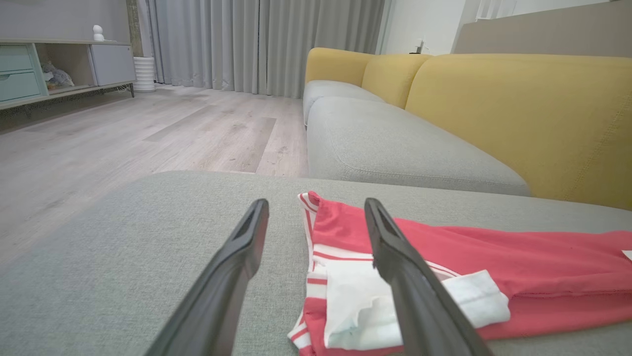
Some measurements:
Need depth of the point at [505, 255] from the camera. Give it in m. 0.23 metres.
I'm trying to figure out if the point at [483, 24] or the point at [123, 223] is closer to the camera. Which? The point at [123, 223].
Roughly how far is the point at [483, 24] from the point at [356, 19] in the actual scene in m? 2.23 metres.
Which object has the greater depth, the point at [275, 253] or the point at [190, 49]? The point at [190, 49].
What is the direct line distance between the point at [190, 49] and the point at [123, 223] in m? 3.70 metres.
